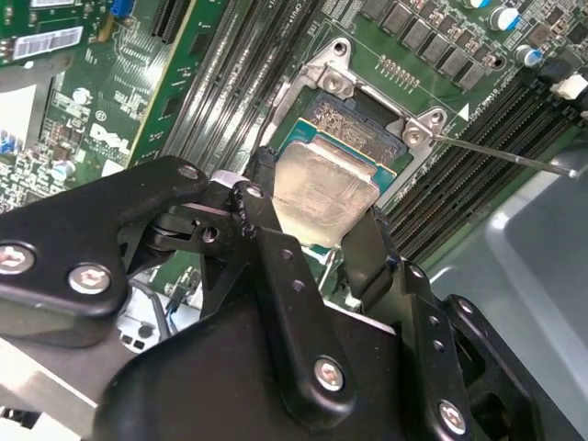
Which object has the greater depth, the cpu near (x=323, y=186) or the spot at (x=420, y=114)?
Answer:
The spot at (x=420, y=114)
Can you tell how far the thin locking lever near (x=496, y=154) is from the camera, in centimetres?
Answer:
13.2 centimetres
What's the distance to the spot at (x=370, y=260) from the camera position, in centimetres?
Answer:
13.4 centimetres
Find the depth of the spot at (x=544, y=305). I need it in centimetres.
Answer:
15.3 centimetres
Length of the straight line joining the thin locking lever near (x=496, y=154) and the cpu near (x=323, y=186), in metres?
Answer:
0.064 metres
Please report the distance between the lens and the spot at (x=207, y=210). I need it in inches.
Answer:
4.1 inches
